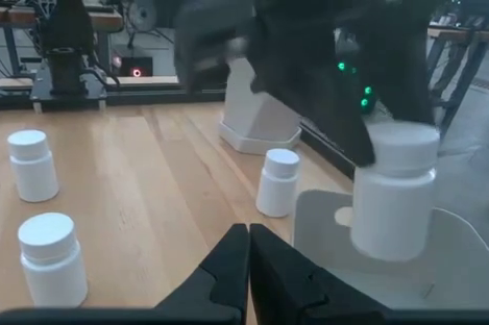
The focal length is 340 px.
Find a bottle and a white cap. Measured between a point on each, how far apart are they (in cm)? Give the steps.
Bottle: at (393, 183), depth ~ 17.3 cm
White cap: at (27, 141), depth ~ 34.1 cm
Difference in the image plane ~ 28.7 cm
Depth difference = 34.1 - 17.3 = 16.8 cm
Straight-line distance = sqrt(difference in the image plane**2 + depth difference**2) = sqrt(28.7**2 + 16.8**2) = 33.3 cm
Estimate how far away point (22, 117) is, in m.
0.558
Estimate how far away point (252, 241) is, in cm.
9.1
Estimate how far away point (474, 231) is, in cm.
25.4
